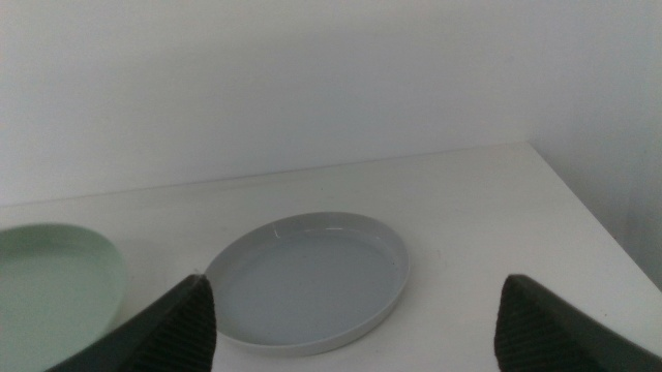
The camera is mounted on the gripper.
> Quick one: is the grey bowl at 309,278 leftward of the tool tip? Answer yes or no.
Yes
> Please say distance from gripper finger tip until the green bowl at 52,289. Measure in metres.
0.438
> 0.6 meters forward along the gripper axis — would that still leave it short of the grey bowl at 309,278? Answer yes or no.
No
